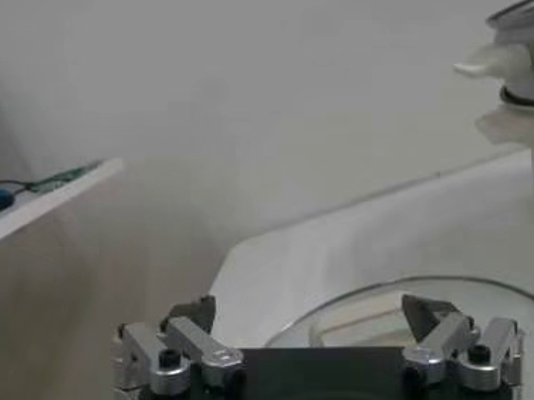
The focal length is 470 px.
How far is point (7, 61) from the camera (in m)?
0.778
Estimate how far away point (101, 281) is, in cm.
88.4
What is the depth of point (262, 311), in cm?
53.1
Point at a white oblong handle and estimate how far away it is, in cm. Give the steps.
Pixel: (500, 61)
Edges: (463, 61), (531, 61)
Size in the image = 531 - 463 = 68 px
Physical size ≈ 5.5 cm
Distance from the camera = focal length × physical size / size in the image = 470 × 5.5 / 68 = 38.0 cm
